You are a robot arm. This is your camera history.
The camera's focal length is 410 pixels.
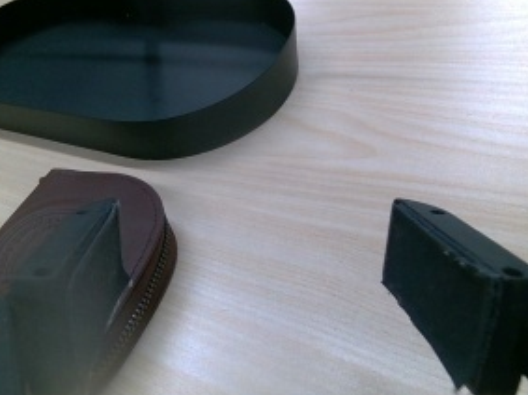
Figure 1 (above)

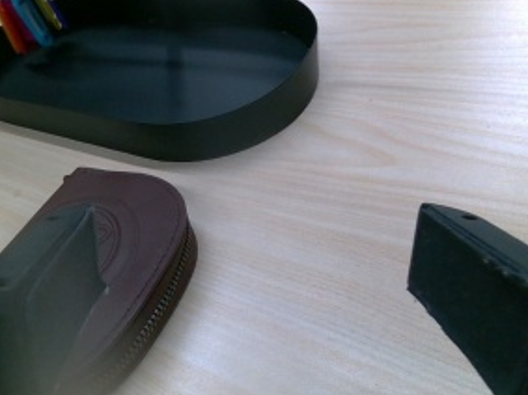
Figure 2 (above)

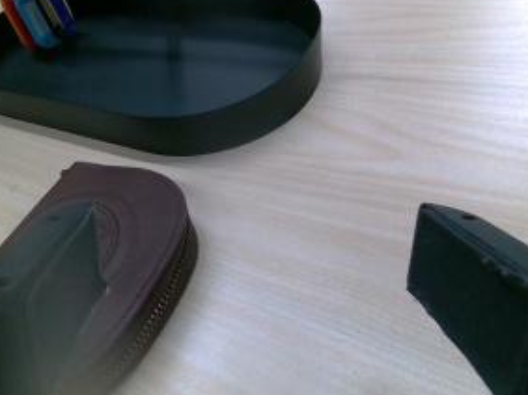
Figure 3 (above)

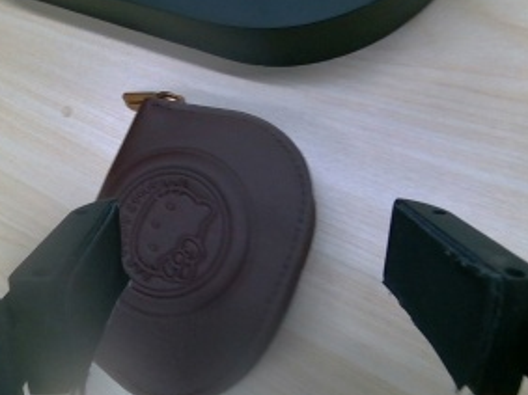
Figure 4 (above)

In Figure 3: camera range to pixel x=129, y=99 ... 270 millimeters
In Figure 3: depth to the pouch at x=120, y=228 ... 169 millimeters
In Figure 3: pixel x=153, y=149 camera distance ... 231 millimeters
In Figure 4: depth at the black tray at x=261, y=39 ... 159 millimeters
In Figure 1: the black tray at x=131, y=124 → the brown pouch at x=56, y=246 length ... 142 millimeters
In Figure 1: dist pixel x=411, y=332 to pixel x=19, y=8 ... 401 millimeters
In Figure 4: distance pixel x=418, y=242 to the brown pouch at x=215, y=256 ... 71 millimeters
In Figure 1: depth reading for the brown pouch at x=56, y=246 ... 77 millimeters
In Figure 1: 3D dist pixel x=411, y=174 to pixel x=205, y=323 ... 117 millimeters
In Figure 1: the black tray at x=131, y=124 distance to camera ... 208 millimeters
